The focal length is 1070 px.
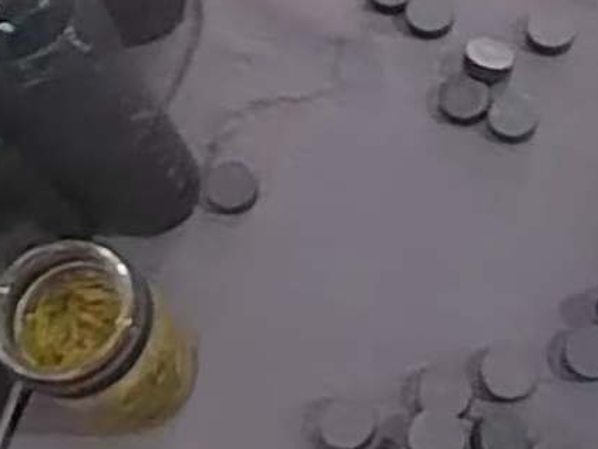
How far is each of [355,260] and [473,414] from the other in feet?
0.403

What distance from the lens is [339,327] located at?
0.662 metres

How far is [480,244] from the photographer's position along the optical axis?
2.188 ft

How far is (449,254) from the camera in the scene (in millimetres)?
667

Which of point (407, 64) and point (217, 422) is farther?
point (407, 64)

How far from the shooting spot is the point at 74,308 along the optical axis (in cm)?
60.7

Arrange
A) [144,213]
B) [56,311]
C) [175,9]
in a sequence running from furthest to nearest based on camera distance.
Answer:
[175,9], [144,213], [56,311]

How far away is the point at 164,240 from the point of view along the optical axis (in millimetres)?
690

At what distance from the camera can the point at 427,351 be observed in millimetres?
648

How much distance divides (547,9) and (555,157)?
0.110 metres

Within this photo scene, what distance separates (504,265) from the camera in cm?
65.8

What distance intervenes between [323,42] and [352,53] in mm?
22

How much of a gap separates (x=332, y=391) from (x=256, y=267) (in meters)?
0.093

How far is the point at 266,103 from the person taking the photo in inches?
28.73

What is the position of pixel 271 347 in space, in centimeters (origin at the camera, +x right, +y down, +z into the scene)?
(-1.6, 7.4, 65.9)

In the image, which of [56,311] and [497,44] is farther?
[497,44]

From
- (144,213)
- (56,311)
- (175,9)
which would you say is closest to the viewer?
(56,311)

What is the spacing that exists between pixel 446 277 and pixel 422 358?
0.053m

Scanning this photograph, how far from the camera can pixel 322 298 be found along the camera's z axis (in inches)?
26.37

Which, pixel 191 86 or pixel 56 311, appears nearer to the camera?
pixel 56 311

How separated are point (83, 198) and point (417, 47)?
0.253m

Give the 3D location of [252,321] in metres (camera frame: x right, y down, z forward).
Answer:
(-0.028, 0.059, 0.665)

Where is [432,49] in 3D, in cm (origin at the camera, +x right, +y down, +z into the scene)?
(9.2, -12.1, 72.5)
